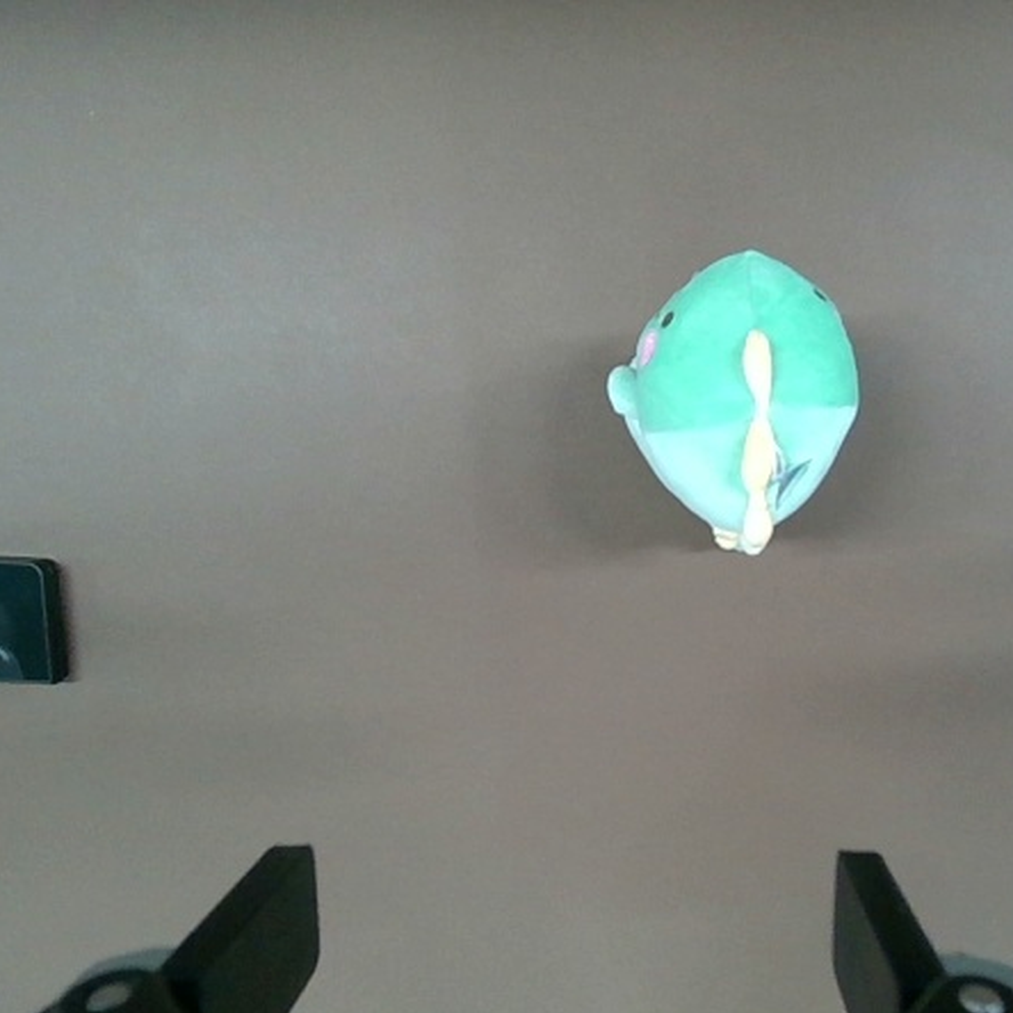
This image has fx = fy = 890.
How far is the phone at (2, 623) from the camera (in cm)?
61.0
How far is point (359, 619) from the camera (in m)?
0.589
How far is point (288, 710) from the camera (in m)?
0.603
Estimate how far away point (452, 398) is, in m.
0.561
